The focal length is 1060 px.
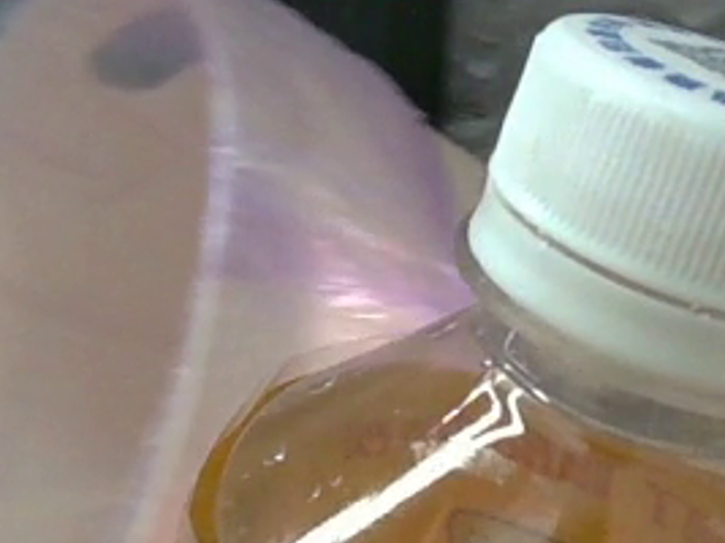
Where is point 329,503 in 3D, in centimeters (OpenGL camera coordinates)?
(-0.2, -1.7, -8.0)

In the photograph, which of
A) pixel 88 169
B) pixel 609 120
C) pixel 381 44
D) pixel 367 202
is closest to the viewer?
pixel 609 120

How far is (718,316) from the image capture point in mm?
68

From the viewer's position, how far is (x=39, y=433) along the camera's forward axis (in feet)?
1.497

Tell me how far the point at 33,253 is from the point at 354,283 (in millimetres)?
243

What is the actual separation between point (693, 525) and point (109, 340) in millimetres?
422

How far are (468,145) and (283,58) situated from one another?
39.1 cm

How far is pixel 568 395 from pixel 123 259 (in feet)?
1.331

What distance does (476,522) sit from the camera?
0.238 ft

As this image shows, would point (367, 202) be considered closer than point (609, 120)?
No

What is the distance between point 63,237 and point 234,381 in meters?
0.248

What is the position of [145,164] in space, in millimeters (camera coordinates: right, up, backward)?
(-84, 42, -438)

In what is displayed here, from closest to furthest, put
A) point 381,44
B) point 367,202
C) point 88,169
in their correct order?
point 367,202
point 88,169
point 381,44

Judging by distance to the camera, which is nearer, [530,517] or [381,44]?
[530,517]

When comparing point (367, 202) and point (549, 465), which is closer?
point (549, 465)

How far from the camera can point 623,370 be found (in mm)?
71

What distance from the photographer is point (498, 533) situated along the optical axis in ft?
0.236

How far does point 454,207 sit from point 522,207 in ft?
0.671

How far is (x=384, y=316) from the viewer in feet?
0.796

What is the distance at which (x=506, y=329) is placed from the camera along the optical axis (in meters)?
0.078

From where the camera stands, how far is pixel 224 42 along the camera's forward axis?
0.851 feet

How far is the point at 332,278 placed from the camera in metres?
0.239

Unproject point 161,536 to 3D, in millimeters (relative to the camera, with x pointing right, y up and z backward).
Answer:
(-38, -52, -213)
